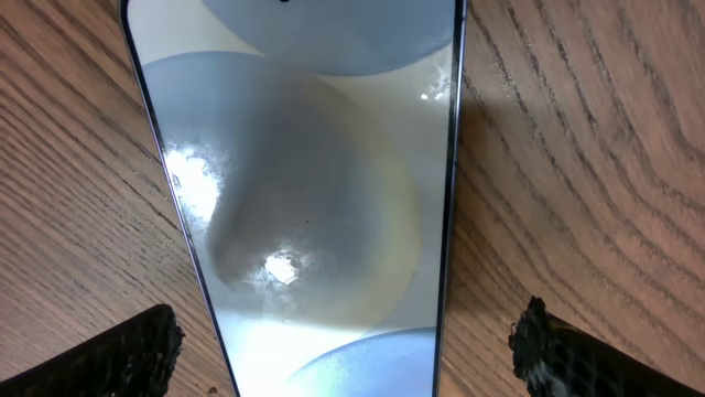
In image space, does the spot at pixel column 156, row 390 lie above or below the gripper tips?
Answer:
below
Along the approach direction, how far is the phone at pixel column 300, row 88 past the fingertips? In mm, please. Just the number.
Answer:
17
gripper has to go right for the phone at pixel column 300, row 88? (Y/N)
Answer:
N
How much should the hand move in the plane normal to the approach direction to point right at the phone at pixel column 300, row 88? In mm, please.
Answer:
left: 12, then up: 58
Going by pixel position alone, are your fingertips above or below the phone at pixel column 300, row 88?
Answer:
below
